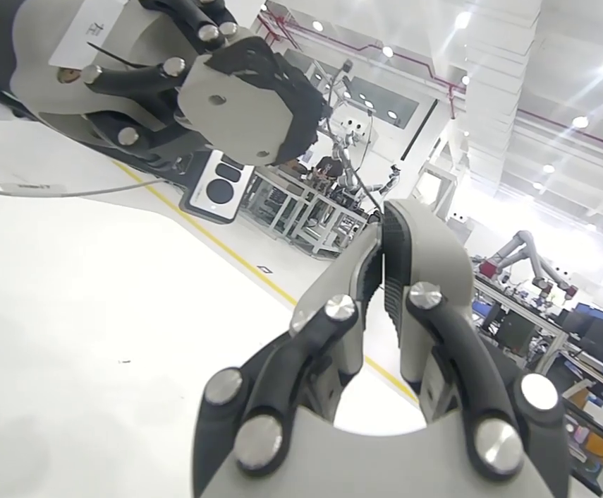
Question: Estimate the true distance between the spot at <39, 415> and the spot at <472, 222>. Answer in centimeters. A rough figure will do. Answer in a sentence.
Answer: The distance separating the spot at <39, 415> and the spot at <472, 222> is roughly 690 cm.

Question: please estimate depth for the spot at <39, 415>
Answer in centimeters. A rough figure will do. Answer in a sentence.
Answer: Looking through the camera, the spot at <39, 415> is about 35 cm away.

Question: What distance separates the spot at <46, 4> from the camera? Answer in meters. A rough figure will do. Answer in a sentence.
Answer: The camera is separated from the spot at <46, 4> by 0.16 m.

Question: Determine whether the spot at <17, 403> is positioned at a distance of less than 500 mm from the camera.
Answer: yes

